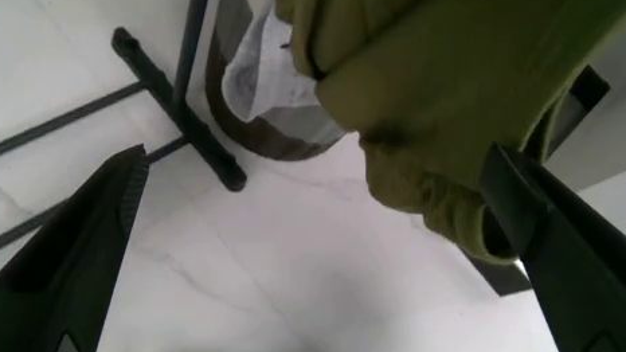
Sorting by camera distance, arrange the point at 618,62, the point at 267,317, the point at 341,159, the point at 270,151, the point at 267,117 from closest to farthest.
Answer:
the point at 267,117 < the point at 267,317 < the point at 270,151 < the point at 341,159 < the point at 618,62

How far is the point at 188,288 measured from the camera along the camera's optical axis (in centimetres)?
72.1

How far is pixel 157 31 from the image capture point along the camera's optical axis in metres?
0.924

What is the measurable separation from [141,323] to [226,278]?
0.155 meters

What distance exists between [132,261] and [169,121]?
0.284 metres

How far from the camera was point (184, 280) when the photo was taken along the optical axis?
72.4 cm

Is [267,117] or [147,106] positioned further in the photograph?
[147,106]

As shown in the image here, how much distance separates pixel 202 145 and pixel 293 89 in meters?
0.359

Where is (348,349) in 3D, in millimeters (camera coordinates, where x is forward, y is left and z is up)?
(791, -64, -312)

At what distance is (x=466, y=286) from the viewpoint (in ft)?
3.142

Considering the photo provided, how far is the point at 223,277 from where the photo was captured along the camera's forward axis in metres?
0.753

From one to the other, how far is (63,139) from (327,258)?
53.1 cm

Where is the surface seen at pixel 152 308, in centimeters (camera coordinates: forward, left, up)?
(68.4, 25.7, -21.3)

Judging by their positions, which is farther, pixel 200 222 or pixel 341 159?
pixel 341 159

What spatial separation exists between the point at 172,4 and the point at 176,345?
73.2 centimetres

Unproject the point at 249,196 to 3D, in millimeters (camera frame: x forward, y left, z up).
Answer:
(838, 123, -40)

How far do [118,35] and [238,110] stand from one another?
0.447 metres

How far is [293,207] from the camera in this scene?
86.6cm

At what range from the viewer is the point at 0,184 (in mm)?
668

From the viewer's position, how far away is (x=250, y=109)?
1.773 ft

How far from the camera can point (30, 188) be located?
686 mm

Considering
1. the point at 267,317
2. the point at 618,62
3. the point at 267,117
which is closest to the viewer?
the point at 267,117

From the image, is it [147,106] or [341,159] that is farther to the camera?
[341,159]
